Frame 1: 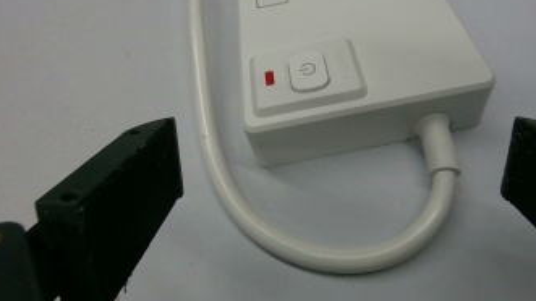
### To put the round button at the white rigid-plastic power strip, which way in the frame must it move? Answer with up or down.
up

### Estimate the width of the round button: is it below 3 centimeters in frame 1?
Yes.

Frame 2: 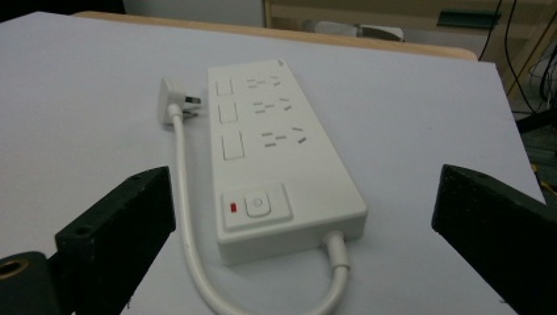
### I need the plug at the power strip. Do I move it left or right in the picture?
right

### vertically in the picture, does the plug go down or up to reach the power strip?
down

